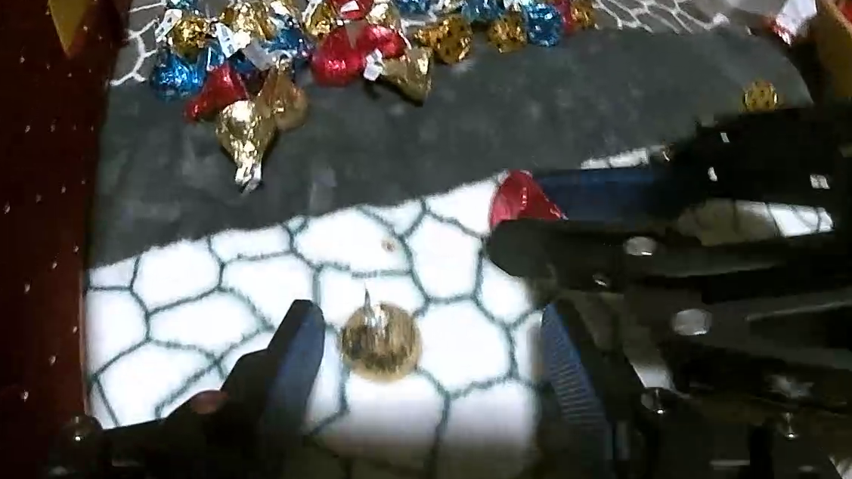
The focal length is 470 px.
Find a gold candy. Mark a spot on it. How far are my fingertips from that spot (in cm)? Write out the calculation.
Where the fingertips would meet: pixel (433, 314), depth ≈ 13.1 cm
Gold candy: pixel (381, 340), depth ≈ 11.8 cm
Ahead = object depth − fingertip depth = 11.8 − 13.1 = -1.3 cm
Right of the fingertips ≈ -1.4 cm
Down from the fingertips ≈ 0.4 cm
Distance = √(ahead² + right² + down²) = √((-1.3)² + (-1.4)² + 0.4²) = 2.0 cm
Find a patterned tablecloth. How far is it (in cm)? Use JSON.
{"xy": [436, 155], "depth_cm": 16.7}
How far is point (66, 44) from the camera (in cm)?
12.2
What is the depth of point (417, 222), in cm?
14.8
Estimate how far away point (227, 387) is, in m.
0.080
